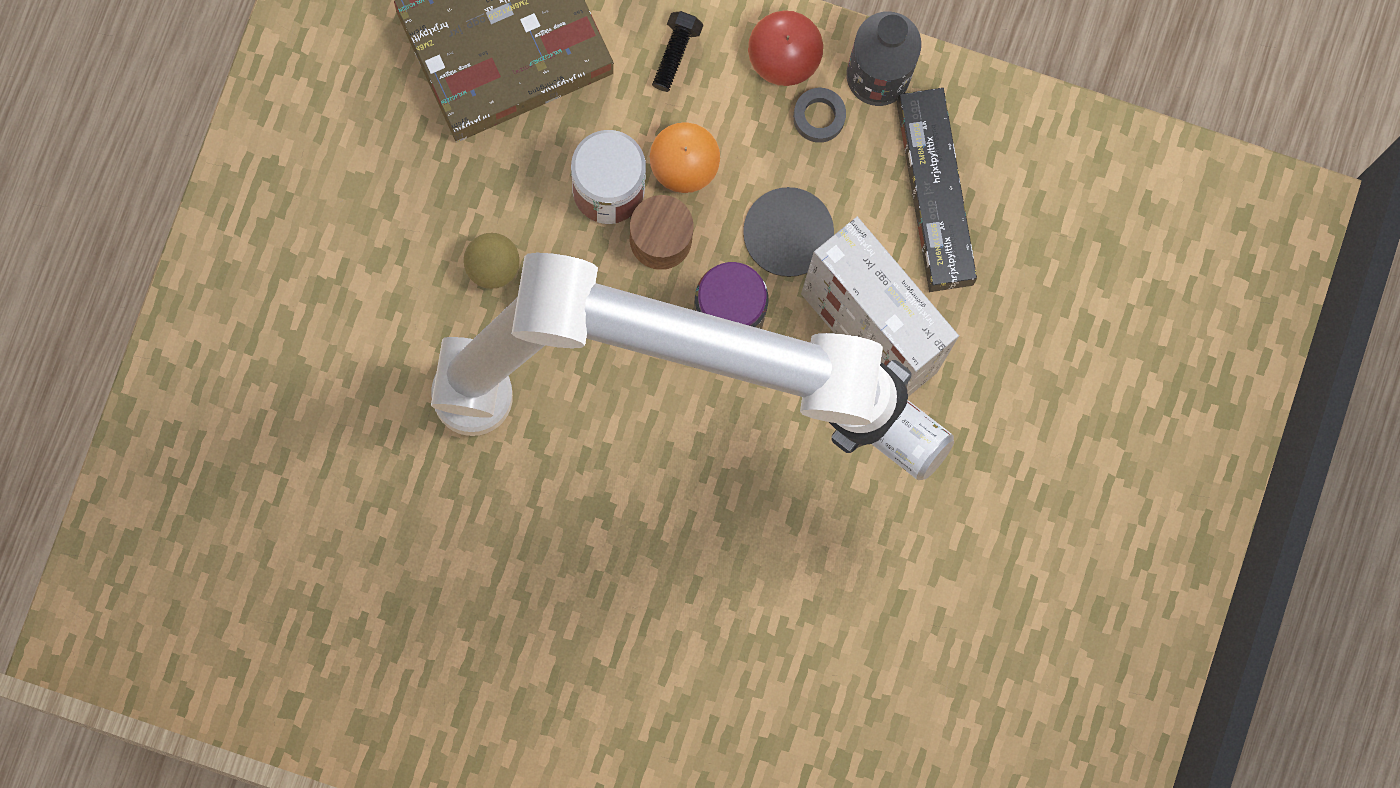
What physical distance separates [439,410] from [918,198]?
1.739 ft

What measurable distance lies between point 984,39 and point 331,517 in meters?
1.215

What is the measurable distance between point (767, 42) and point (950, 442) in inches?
20.72

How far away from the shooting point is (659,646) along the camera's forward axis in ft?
10.833

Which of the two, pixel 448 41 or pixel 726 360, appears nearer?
pixel 726 360

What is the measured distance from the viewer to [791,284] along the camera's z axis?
3.364 m

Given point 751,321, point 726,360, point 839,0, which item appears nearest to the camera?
point 726,360

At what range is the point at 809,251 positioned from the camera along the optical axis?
11.042 ft

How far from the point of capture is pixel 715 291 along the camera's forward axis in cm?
321.7

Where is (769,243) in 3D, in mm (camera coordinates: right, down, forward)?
(71, -154, 3366)

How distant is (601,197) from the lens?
3261 mm

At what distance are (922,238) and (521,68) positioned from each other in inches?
17.42

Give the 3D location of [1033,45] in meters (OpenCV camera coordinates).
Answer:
(0.416, -0.435, 4.107)

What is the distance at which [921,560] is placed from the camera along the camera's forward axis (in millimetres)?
3323

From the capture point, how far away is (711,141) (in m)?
3.330

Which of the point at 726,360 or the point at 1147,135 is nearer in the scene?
the point at 726,360

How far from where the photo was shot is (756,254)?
3364 mm
